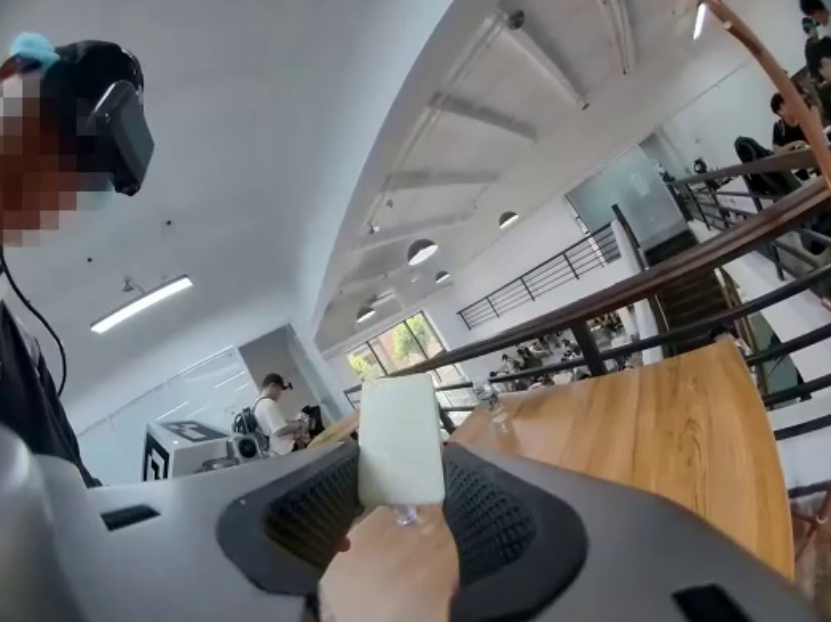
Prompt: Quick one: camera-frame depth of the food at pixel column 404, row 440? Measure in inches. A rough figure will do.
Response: 4 in

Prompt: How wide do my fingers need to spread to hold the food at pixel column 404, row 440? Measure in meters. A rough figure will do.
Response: 0.04 m

